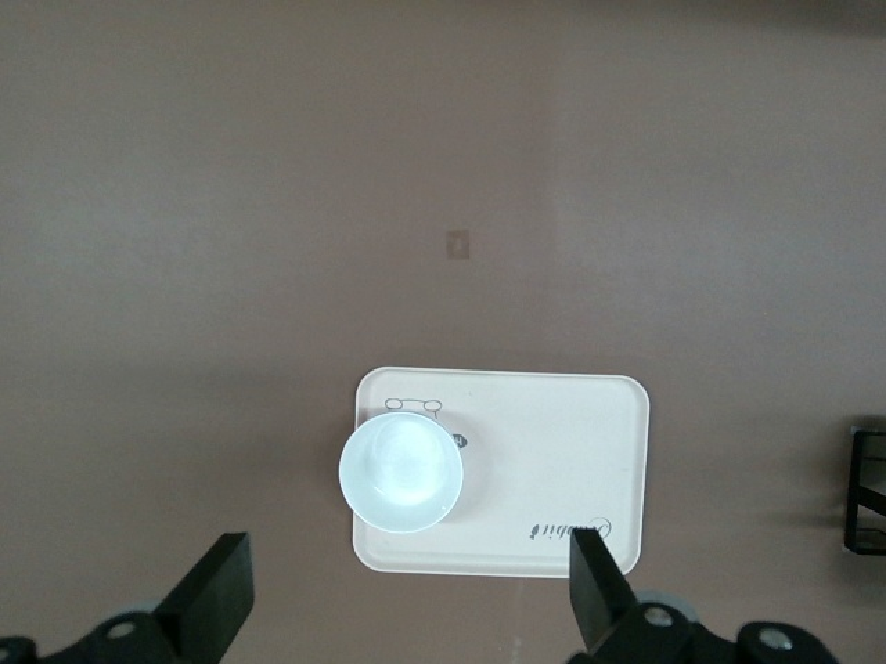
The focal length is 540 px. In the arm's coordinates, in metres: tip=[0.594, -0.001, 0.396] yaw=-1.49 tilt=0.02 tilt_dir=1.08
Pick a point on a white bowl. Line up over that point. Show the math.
White bowl: at (402, 471)
Going straight down, the gripper lands at: (445, 368)
Error right in the picture ≈ -0.047 m
Error up in the picture ≈ -0.105 m
Picture right, in the arm's axes = (cos(yaw), sin(yaw)) = (cos(-1.49), sin(-1.49)) = (0.081, -0.997)
Picture up, in the arm's axes = (-sin(yaw), cos(yaw)) = (0.997, 0.081)
Move = error right × picture right + error up × picture up = -0.047 × (0.081, -0.997) + (-0.105) × (0.997, 0.081) = (-0.108, 0.038) m
New position = tip + move = (0.594, -0.001) + (-0.108, 0.038) = (0.486, 0.037) m
Distance to move = √((-0.108)² + 0.038²) = 0.114 m
Lined up before the move (within 0.02 m)? 0.114 ≥ 0.02, so no
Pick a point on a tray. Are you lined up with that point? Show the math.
Tray: at (555, 441)
Going straight down, the gripper lands at: (445, 368)
Error right in the picture ≈ 0.115 m
Error up in the picture ≈ -0.081 m
Picture right, in the arm's axes = (cos(yaw), sin(yaw)) = (cos(-1.49), sin(-1.49)) = (0.081, -0.997)
Picture up, in the arm's axes = (-sin(yaw), cos(yaw)) = (0.997, 0.081)
Move = error right × picture right + error up × picture up = 0.115 × (0.081, -0.997) + (-0.081) × (0.997, 0.081) = (-0.071, -0.121) m
New position = tip + move = (0.594, -0.001) + (-0.071, -0.121) = (0.523, -0.122) m
Distance to move = √((-0.071)² + (-0.121)²) = 0.140 m
Lined up (within 0.02 m)? 0.140 ≥ 0.02, so no
